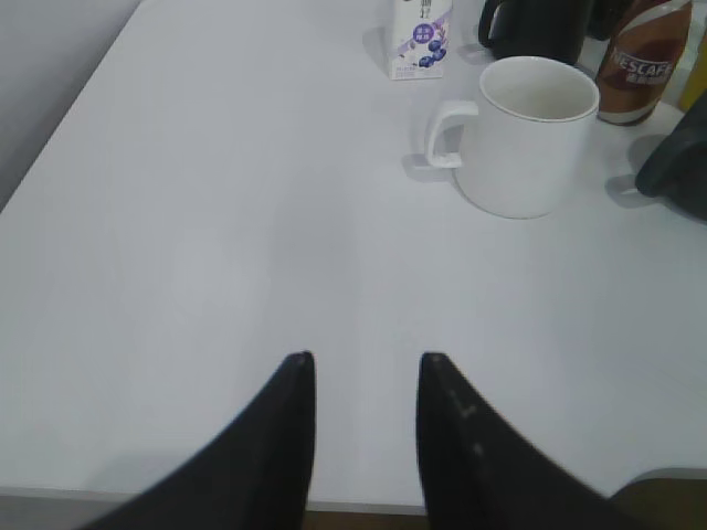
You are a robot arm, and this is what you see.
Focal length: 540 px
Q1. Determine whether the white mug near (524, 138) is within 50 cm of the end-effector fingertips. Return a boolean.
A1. True

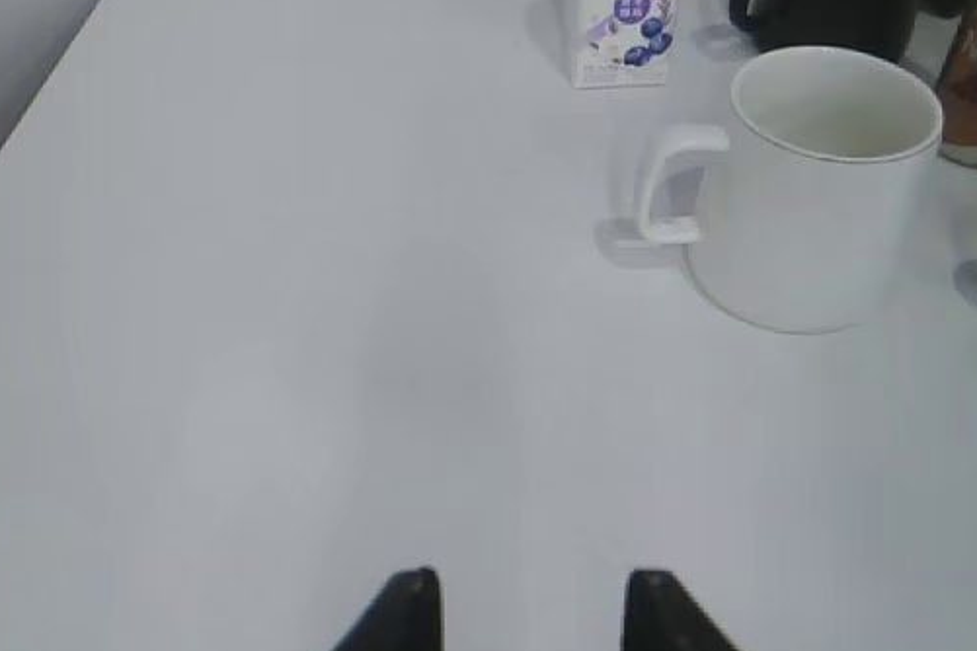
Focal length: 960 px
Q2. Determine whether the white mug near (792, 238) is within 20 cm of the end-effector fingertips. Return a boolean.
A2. False

